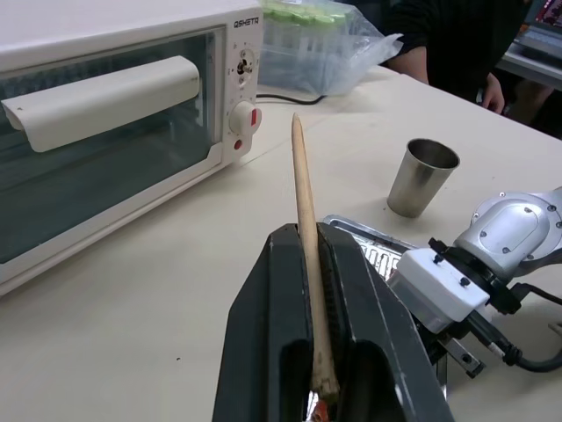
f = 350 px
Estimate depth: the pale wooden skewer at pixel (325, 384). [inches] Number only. 2.5
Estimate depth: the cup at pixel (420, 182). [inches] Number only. 15.6
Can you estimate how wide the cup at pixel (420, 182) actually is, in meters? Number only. 0.051
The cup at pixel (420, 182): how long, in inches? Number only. 3.9
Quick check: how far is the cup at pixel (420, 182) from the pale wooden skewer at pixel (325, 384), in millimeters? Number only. 375
